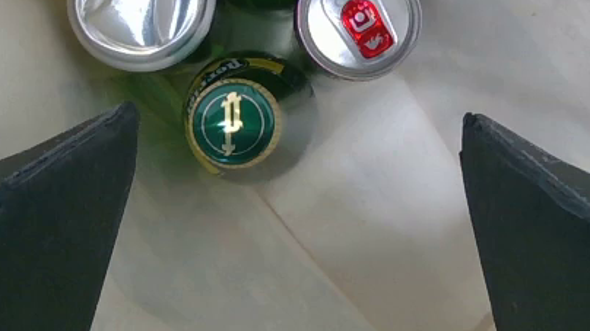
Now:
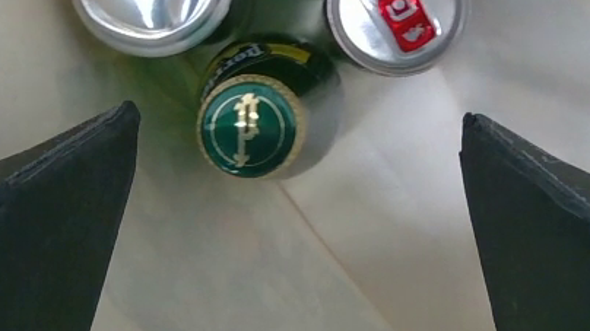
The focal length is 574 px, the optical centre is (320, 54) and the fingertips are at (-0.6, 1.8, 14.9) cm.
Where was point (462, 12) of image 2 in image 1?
[415, 22]
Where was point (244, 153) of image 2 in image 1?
[231, 143]
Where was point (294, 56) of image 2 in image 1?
[270, 67]
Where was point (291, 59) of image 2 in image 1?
[267, 69]
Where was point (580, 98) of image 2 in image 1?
[525, 95]
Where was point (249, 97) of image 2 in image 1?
[233, 95]
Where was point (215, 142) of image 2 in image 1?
[205, 134]
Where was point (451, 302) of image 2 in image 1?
[427, 299]
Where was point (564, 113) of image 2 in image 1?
[513, 109]
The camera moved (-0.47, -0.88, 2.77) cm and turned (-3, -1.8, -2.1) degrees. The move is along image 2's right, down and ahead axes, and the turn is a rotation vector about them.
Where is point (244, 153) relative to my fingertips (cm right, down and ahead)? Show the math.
Same point in image 1: (231, 143)
Lens distortion: small
Corrected for the turn = (231, 143) rotated by (3, 1.8, 2.1) degrees = (247, 109)
Parallax in y = 109 - 153 = -44 px
Pixels from centre = 109 - 54 = 55 px
Depth = (focal length × move down - pixels from centre × move ahead) / parallax = (574 × (-0.88) - 55 × 2.77) / (-44) = (-505.12 - 152.35) / (-44) = -657.47 / (-44) = 14.9 cm
Right of the camera = (x - centre x) × depth / focal length = (244 - 320) × 14.9 / 574 = -2.0 cm
Down from the camera = (y - centre y) × depth / focal length = (153 - 54) × 14.9 / 574 = 2.6 cm
From the fingertips = (right, down, depth) - fingertips = (-2.0, 2.6, 14.9) - (-0.6, 1.8, 14.9) = (-1.4, 0.8, 0.0) cm
Between the fingers? yes
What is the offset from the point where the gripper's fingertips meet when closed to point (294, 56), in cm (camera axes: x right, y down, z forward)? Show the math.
Same point in image 1: (270, 67)
Lens distortion: small
Corrected for the turn = (270, 67) rotated by (3, 1.8, 2.1) degrees = (288, 35)
Parallax in y = 35 - 56 = -21 px
Pixels from centre = 35 - 54 = -19 px
Depth = (focal length × move down - pixels from centre × move ahead) / parallax = (574 × (-0.88) - (-19) × 2.77) / (-21) = (-505.12 - (-52.63)) / (-21) = -452.49 / (-21) = 21.5 cm
Right of the camera = (x - centre x) × depth / focal length = (294 - 320) × 21.5 / 574 = -1.0 cm
Down from the camera = (y - centre y) × depth / focal length = (56 - 54) × 21.5 / 574 = 0.1 cm
From the fingertips = (right, down, depth) - fingertips = (-1.0, 0.1, 21.5) - (-0.6, 1.8, 14.9) = (-0.4, -1.7, 6.6) cm
Between the fingers? no
